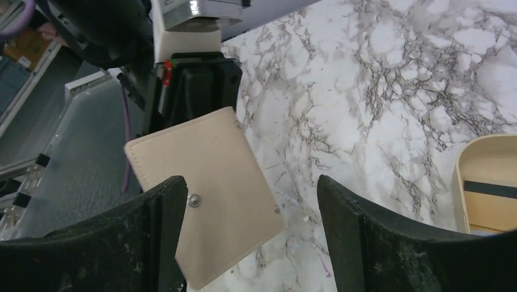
- For a grab at the centre of this view, which way would the grab be too far relative to the oval tan plastic tray seen at (485, 170), left or right? Return JSON.
- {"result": "left"}
- If air were blown at the oval tan plastic tray seen at (485, 170) from the photo's middle outward, which way would the oval tan plastic tray seen at (485, 170) be pushed, right or left? Return JSON.
- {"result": "right"}
